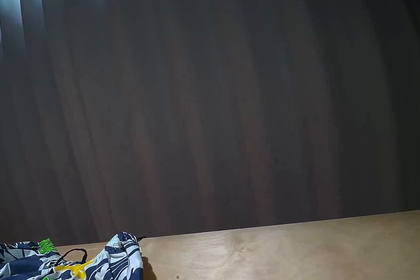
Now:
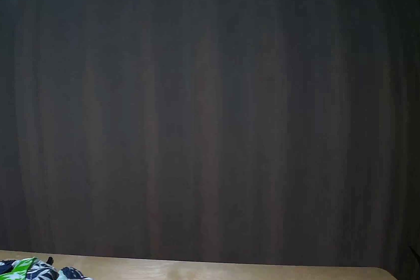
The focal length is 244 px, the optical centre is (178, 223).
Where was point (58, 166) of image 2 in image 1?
[114, 168]
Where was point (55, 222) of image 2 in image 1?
[119, 220]
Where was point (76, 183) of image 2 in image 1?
[132, 181]
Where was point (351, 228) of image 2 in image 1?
[410, 183]
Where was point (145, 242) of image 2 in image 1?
[203, 226]
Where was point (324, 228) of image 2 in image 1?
[383, 187]
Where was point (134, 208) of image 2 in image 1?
[188, 195]
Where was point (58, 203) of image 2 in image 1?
[119, 202]
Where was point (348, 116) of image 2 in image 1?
[386, 70]
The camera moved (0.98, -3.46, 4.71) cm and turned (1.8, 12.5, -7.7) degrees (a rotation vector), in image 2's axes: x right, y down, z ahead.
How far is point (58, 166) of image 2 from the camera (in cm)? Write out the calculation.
In image 1: (114, 168)
Lens distortion: too large to triangulate
Depth by eye ≈ 105.0 cm
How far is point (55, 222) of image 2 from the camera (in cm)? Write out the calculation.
In image 1: (119, 220)
Lens distortion: small
With the camera's turn undone = (119, 220) rotated by (-1.8, -12.5, 7.7) degrees = (59, 215)
Parallax in y = 215 − 222 = -7 px, too small to triangulate
Depth by eye ≈ 112.4 cm
